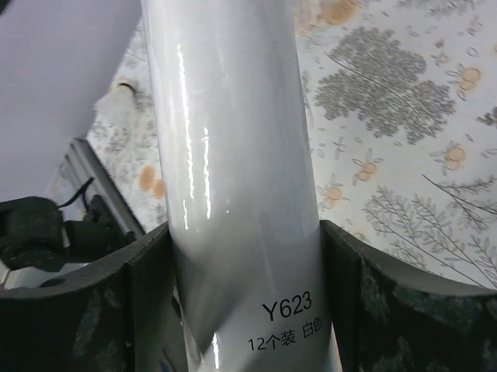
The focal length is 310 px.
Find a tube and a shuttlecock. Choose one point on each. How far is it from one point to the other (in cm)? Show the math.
Tube: at (230, 112), depth: about 10.2 cm
Shuttlecock: at (116, 108), depth: about 56.1 cm
Difference across the image: about 27.3 cm
Depth difference = 56.1 - 10.2 = 45.9 cm
Straight-line distance = sqrt(difference across the image^2 + depth difference^2) = sqrt(27.3^2 + 45.9^2) = 53.4 cm
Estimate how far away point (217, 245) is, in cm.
10.4
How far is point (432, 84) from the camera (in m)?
0.23
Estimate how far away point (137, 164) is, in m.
0.48
